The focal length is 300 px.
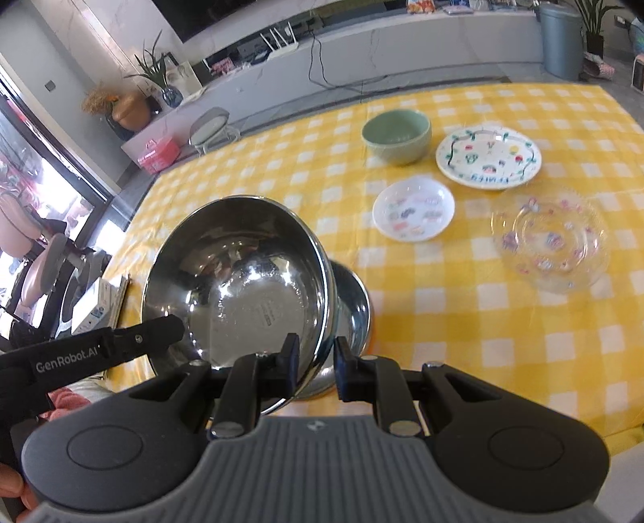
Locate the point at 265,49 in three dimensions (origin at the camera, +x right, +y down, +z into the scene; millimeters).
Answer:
(-338, -1437, 1553)

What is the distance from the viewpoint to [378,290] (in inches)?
12.33

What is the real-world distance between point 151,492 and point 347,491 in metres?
0.033

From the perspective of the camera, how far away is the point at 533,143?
30.5 centimetres

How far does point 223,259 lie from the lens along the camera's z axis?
185 mm

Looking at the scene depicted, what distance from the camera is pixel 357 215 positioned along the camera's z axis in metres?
0.380

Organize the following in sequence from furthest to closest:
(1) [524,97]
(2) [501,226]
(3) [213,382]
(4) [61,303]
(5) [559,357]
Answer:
(4) [61,303]
(1) [524,97]
(2) [501,226]
(5) [559,357]
(3) [213,382]

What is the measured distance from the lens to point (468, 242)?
29.7 centimetres

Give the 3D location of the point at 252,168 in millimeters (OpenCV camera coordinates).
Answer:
(-126, -198, 555)

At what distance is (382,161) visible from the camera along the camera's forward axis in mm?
418

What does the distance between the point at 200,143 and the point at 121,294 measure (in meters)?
1.221

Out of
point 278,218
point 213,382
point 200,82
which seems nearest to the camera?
point 213,382

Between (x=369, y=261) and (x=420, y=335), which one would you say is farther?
(x=369, y=261)

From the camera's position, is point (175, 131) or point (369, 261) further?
point (175, 131)

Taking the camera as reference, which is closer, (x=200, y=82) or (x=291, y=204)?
(x=291, y=204)

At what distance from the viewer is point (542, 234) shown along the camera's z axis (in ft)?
0.857

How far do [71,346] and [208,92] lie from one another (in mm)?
2074

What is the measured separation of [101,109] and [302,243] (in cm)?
279.2

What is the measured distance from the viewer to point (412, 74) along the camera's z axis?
1.356 meters

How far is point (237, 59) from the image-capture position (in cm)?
166.7

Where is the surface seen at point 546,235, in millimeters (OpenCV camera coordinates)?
(250, -38, 258)

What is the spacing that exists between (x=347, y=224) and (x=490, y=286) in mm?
190

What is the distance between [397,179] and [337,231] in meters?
0.112
